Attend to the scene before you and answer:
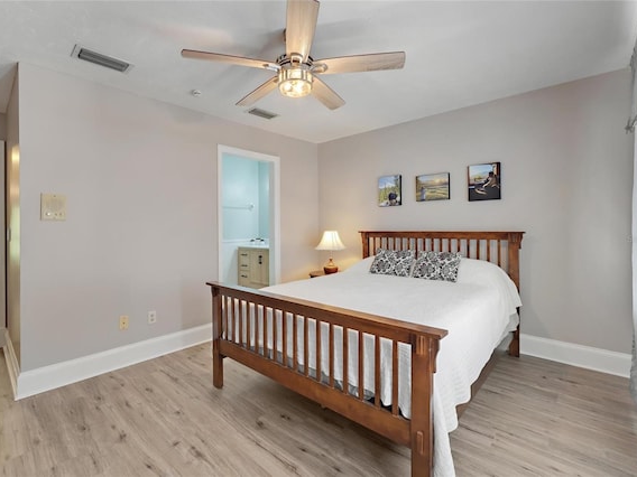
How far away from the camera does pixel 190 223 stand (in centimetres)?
334

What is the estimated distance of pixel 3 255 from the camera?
10.7 feet

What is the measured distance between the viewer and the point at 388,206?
160 inches

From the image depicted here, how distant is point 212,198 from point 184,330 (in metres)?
1.45

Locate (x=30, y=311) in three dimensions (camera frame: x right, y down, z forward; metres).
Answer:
(-2.18, 0.56, 2.35)

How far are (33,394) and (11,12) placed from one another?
8.35 ft

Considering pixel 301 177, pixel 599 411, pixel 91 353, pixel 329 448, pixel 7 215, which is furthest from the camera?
pixel 301 177

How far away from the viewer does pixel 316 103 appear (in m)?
3.26

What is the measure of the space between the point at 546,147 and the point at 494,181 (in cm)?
51

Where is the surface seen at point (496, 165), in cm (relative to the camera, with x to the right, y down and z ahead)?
(178, -74, 327)

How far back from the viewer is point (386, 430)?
60.2 inches

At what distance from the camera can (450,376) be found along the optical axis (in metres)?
1.58

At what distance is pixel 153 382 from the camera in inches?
99.5

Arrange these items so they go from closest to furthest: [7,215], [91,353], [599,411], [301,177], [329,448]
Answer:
[329,448]
[599,411]
[91,353]
[7,215]
[301,177]

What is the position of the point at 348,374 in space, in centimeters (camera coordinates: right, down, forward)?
(15, 72, 168)

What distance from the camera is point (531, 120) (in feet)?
10.1

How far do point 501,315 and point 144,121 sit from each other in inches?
140

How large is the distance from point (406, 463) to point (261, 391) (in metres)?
1.14

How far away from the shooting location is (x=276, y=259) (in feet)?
14.2

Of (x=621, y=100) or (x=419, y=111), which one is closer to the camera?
(x=621, y=100)

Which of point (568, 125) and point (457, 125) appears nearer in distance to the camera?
point (568, 125)

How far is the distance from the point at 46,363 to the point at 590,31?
4530 millimetres

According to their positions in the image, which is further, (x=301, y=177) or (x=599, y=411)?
(x=301, y=177)
